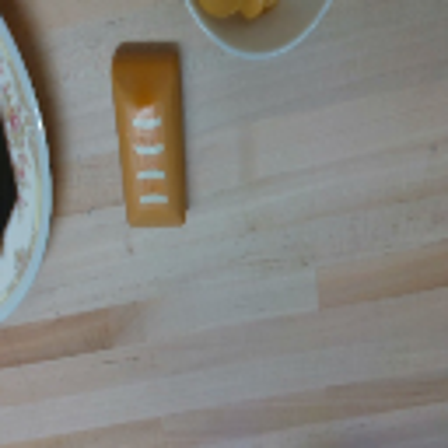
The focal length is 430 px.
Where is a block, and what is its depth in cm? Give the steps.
Location: (148, 134)
Edge pixels: (119, 136), (182, 133)
Size in pixels = √((182 − 119)² + (136 − 133)²) = 63 px
Actual size ≈ 4.6 cm
Distance = focal length × actual size / size in pixels = 430 × 4.6 / 63 = 31.4 cm
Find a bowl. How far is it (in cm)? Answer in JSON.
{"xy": [264, 29], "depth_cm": 27.7}
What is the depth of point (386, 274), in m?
0.385
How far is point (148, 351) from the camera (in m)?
0.414
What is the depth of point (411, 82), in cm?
32.6
